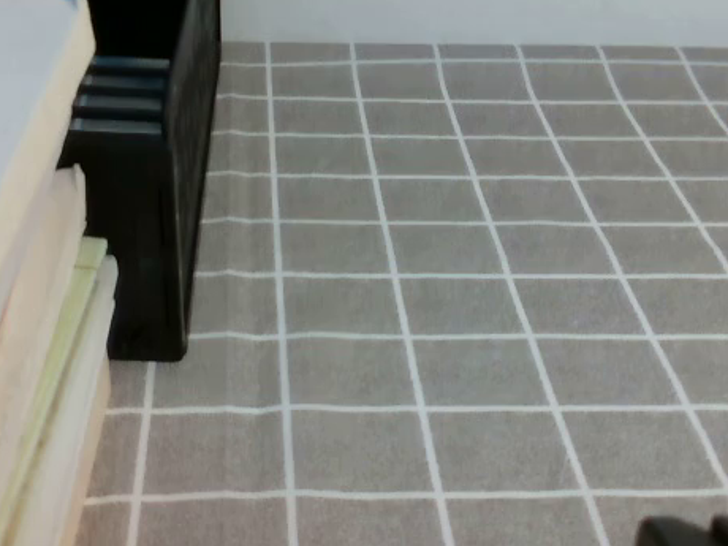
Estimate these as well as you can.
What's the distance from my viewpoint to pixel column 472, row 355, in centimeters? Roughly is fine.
37 centimeters
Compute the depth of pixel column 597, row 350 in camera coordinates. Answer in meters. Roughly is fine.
0.38 meters
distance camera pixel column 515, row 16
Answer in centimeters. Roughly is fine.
57 centimeters
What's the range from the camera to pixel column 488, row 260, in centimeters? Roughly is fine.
42 centimeters
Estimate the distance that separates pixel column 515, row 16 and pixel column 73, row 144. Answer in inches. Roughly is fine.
14 inches
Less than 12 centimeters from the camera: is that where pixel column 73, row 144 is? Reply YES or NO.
NO
